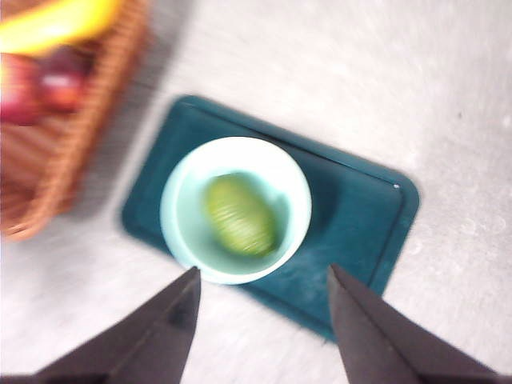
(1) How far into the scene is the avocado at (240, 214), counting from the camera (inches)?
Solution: Estimated at 11.7in.
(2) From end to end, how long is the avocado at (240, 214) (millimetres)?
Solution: That's around 75mm.
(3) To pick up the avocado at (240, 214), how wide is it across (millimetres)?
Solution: roughly 53mm
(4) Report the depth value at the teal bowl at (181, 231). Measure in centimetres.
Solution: 30.9cm from the camera.
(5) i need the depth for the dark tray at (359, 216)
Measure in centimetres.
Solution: That's 32.9cm.
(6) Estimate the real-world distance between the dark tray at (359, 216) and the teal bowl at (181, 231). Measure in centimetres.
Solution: Approximately 16.0cm.
